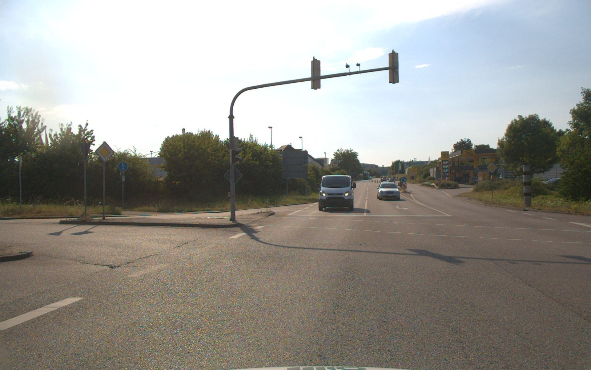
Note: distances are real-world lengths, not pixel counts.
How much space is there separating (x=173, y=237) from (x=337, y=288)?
817 cm

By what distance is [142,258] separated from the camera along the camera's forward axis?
1051 centimetres

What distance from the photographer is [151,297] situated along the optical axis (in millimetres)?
6847

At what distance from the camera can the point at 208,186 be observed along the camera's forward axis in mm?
39900

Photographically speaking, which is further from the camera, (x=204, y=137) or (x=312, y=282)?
(x=204, y=137)

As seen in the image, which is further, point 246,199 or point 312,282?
point 246,199

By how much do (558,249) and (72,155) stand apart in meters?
32.4

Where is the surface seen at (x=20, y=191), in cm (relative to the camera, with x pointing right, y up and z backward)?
(-1950, -60, -3463)

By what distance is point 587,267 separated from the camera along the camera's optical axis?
9.12 meters

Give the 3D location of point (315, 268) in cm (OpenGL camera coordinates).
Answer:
(27, -150, -907)

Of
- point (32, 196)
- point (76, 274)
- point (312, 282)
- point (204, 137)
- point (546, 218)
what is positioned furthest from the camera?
point (204, 137)

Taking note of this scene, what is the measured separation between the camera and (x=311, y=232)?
51.8 feet

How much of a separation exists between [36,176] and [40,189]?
1.18 m

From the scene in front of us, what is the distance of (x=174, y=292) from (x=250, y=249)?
4699mm

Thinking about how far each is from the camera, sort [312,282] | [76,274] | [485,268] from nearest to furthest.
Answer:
[312,282]
[76,274]
[485,268]

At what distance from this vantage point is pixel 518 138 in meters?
54.9

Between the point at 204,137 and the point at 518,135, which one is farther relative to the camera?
the point at 518,135

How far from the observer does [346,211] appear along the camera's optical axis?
26.5m

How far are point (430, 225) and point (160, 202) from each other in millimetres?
23627

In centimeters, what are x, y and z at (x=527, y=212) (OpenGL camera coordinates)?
(1136, -147, -2486)

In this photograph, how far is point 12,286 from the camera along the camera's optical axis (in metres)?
7.61

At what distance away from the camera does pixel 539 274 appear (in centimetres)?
852

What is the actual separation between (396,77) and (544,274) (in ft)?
40.5
